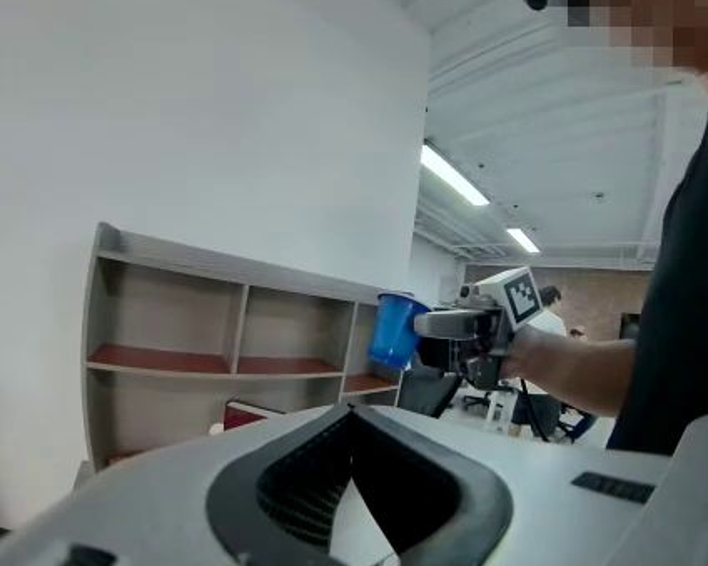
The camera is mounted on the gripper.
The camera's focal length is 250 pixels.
Which object lies further away from the lens, the point at <274, 121> or the point at <556, 104>?
The point at <556, 104>
What's the range from the camera to the point at <262, 333>? (Unit: centimetres)
Around 67.5 centimeters
Work out how far the point at <237, 199> is from the camera's viewpoint. (Unit: centimetres)
Around 61.6 centimeters
What depth would a depth sensor at the camera report for the point at <164, 234>? (Unit: centimetres)
Around 51.2 centimeters
What distance separates the point at <553, 127> from the camera? (Unit: centimetres)
Around 161.3 centimeters
Distance of the point at <197, 311> from the lens? (Unit: centimetres)
Around 57.4 centimeters
how far the point at <274, 121> from the point at <556, 104>
(Unit: centimetres)
Around 203.7 centimeters
